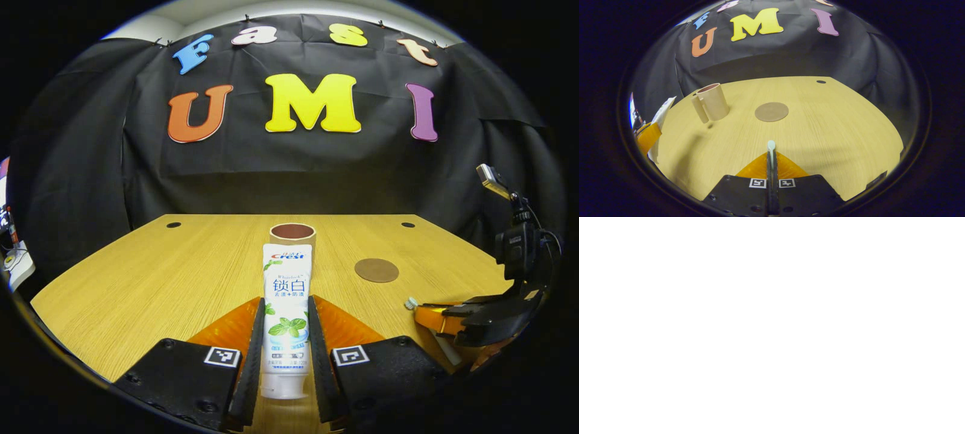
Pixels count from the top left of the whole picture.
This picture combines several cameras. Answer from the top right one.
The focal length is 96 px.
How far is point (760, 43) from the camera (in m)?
0.450
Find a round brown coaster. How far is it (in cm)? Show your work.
Position in the image: (771, 111)
Edge pixels: (754, 111), (788, 111)
Size in the image = 788 - 754 = 34 px
Real size ≈ 9.0 cm
Depth = focal length * real size / size in the image = 96 * 9.0 / 34 = 25.4 cm
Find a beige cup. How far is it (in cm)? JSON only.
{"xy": [713, 101], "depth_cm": 21.0}
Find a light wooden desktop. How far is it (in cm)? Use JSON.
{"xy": [826, 127], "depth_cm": 18.5}
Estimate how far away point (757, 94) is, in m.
0.370
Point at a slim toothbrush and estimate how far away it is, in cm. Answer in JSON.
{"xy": [771, 146], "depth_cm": 15.0}
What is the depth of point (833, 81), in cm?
46.0
